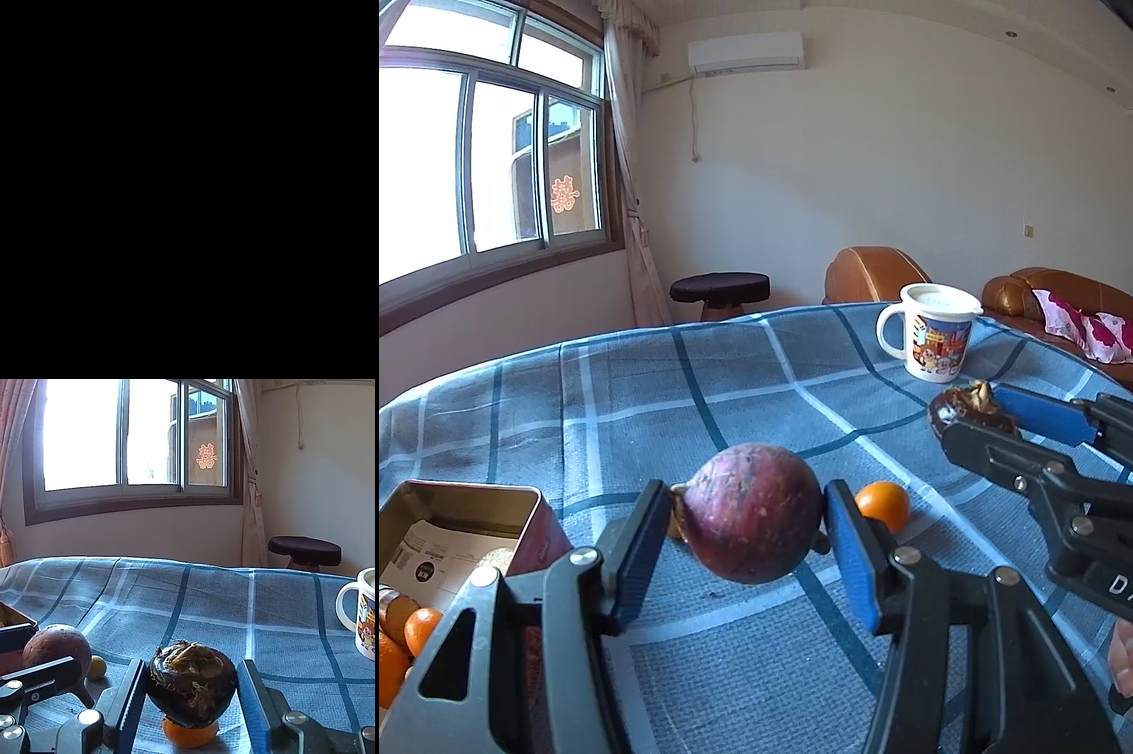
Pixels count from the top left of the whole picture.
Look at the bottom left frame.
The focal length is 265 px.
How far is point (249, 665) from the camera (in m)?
0.111
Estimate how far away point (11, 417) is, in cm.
71.5
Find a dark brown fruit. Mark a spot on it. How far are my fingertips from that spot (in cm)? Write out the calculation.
Where the fingertips would meet: at (192, 670), depth ≈ 12.9 cm
Dark brown fruit: at (192, 689), depth ≈ 10.5 cm
Forward = object depth - fingertip depth = 10.5 - 12.9 = -2.4 cm
Right of the fingertips ≈ 0.0 cm
Down from the fingertips ≈ 0.1 cm
Total distance = sqrt(forward^2 + right^2 + down^2) = sqrt((-2.4)^2 + 0.0^2 + 0.1^2) = 2.4 cm
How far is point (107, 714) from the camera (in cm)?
7.9
